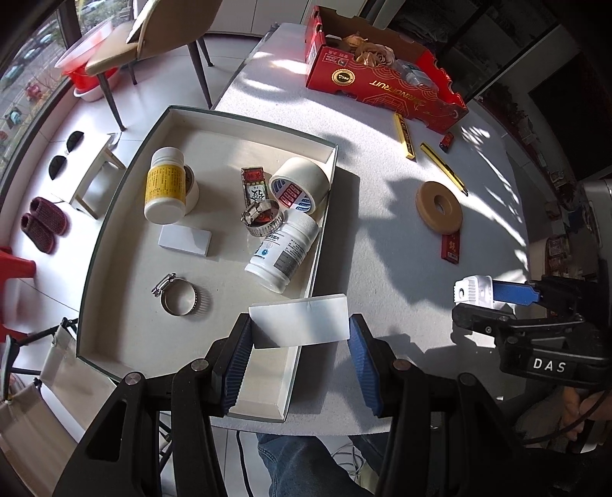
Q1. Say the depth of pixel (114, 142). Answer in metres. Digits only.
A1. 0.690

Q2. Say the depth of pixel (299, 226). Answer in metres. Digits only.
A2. 0.199

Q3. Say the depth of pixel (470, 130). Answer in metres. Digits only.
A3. 0.416

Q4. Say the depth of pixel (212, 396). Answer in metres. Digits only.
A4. 0.062

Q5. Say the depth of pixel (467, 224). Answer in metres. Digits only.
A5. 0.324

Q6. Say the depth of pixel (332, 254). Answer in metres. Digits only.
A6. 0.249

